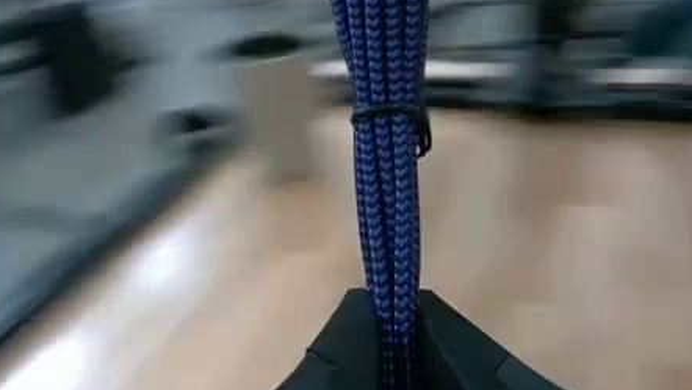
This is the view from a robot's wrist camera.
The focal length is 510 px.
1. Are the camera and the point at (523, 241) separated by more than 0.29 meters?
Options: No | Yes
Yes
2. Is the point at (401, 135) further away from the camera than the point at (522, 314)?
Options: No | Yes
No
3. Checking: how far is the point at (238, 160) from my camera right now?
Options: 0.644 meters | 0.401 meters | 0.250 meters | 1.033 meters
0.644 meters
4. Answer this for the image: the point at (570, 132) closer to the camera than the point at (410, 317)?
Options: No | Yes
No
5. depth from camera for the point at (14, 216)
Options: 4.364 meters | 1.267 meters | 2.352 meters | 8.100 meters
2.352 meters
